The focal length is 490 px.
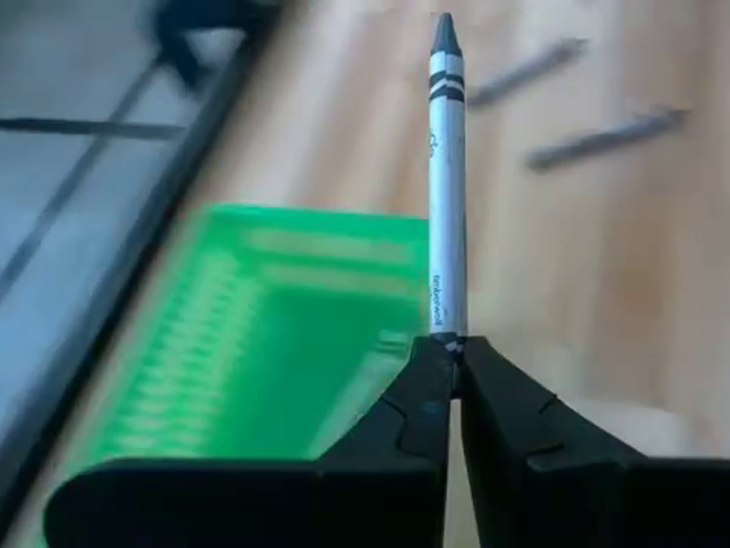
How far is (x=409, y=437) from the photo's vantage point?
0.06 metres

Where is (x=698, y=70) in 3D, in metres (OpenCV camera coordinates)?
(0.195, -0.119, 0.270)

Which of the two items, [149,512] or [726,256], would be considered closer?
[149,512]

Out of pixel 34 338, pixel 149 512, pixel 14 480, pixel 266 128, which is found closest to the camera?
pixel 149 512

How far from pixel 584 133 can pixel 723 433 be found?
168mm

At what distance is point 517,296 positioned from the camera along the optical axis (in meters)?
0.23

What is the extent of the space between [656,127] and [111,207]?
1.67m

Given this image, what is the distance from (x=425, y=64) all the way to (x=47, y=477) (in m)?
0.31

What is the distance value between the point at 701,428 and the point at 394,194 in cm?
18.5

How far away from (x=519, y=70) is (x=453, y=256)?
24.6 cm

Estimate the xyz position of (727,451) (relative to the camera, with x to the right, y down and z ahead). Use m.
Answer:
(0.140, 0.069, 0.177)

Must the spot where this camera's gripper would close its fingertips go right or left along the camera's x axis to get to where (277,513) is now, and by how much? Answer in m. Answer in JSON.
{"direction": "left", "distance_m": 0.026}

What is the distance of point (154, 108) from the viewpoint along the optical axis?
184.7 cm

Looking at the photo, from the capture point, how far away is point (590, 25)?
0.31 m

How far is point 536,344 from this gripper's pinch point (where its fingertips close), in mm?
124

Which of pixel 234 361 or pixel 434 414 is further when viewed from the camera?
pixel 234 361

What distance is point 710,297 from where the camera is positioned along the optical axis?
207mm

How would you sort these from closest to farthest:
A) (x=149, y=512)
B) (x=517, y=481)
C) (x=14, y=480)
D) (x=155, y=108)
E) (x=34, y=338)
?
1. (x=149, y=512)
2. (x=517, y=481)
3. (x=14, y=480)
4. (x=34, y=338)
5. (x=155, y=108)

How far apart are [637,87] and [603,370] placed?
17.7 cm

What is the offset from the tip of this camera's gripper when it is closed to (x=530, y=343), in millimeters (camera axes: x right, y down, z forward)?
(55, 11, 110)

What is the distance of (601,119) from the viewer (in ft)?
0.89

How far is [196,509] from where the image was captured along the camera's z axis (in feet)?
0.12

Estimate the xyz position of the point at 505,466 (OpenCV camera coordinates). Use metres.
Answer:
(0.019, 0.026, 0.064)

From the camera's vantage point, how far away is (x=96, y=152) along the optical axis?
1.79 metres

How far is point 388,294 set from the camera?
24.1 centimetres

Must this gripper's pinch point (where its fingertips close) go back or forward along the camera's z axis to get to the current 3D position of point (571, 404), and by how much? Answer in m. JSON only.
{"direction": "forward", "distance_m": 0.092}

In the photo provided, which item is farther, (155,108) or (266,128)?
(155,108)
